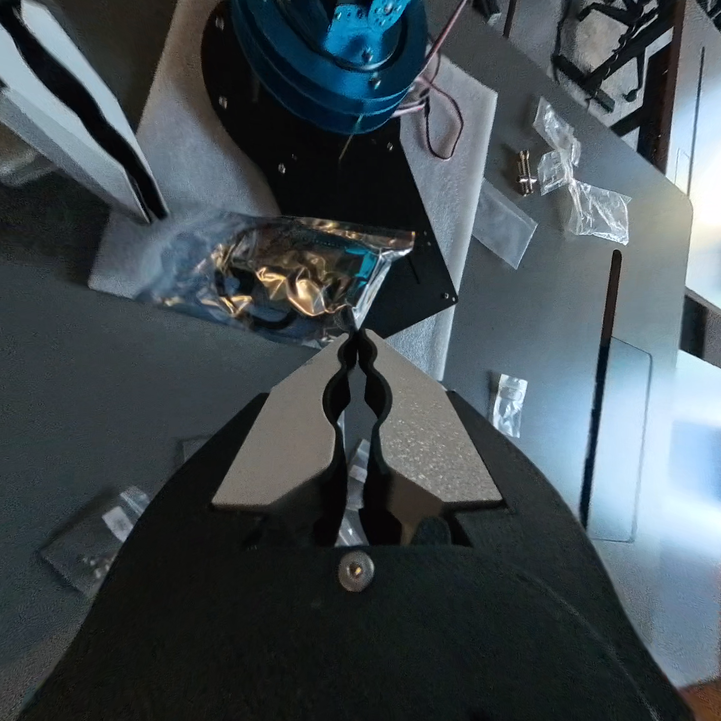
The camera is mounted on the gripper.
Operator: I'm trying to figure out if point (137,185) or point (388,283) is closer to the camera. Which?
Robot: point (137,185)
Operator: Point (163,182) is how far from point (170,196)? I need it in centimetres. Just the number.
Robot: 1.0
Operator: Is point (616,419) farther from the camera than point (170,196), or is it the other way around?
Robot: point (616,419)
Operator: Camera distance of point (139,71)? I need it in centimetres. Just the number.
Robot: 20.8
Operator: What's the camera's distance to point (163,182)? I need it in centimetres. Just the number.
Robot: 21.0
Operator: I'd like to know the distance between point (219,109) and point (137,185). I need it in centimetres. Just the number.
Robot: 9.9
